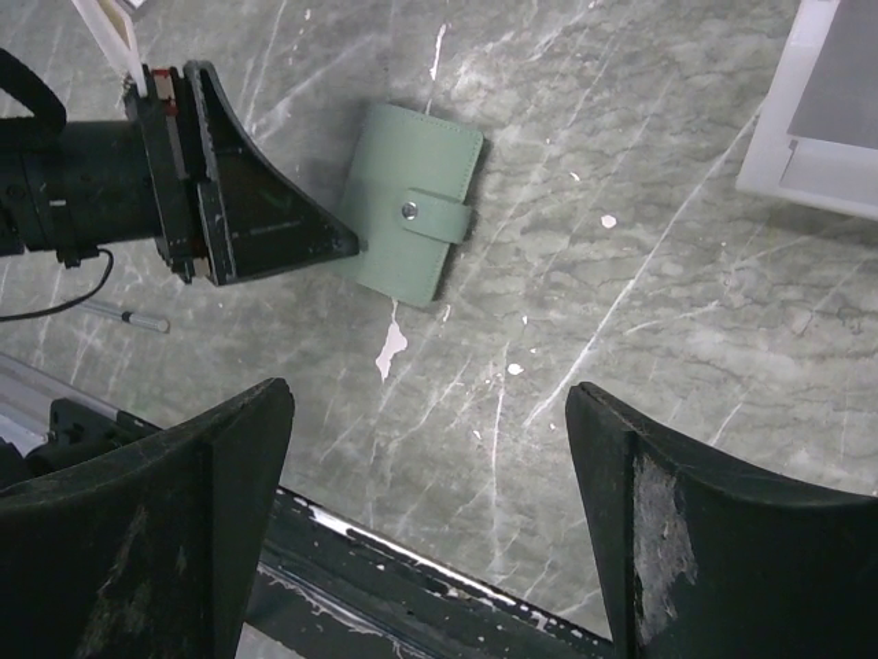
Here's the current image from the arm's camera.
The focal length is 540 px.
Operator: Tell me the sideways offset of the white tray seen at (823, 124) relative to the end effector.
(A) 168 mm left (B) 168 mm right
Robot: (B) 168 mm right
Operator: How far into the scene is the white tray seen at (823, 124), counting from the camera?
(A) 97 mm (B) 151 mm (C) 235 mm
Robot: (C) 235 mm
